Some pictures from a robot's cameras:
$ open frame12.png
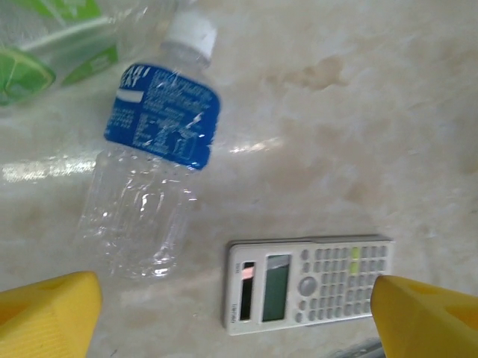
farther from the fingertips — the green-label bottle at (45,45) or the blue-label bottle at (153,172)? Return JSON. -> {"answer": "green-label bottle"}
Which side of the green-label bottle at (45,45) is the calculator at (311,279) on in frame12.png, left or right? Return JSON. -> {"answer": "right"}
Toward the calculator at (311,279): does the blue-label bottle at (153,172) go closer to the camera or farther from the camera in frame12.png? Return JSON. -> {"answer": "farther"}
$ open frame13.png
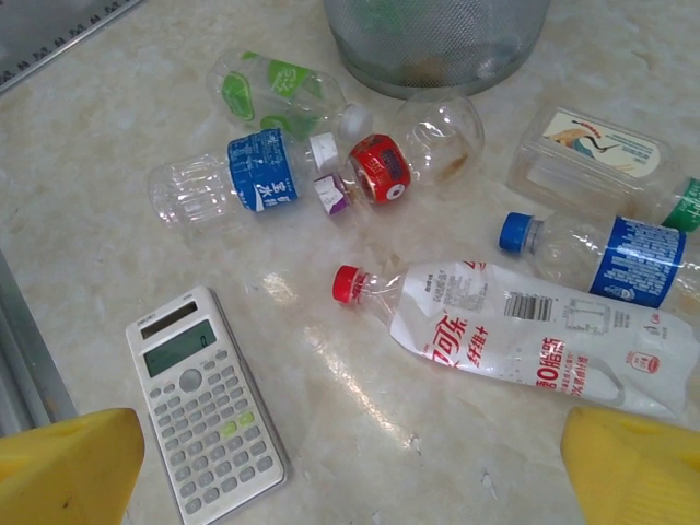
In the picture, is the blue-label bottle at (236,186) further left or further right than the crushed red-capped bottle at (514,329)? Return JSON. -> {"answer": "left"}
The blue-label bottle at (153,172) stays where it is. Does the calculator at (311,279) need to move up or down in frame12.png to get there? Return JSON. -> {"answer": "up"}
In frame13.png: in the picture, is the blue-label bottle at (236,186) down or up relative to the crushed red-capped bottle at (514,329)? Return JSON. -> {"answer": "up"}
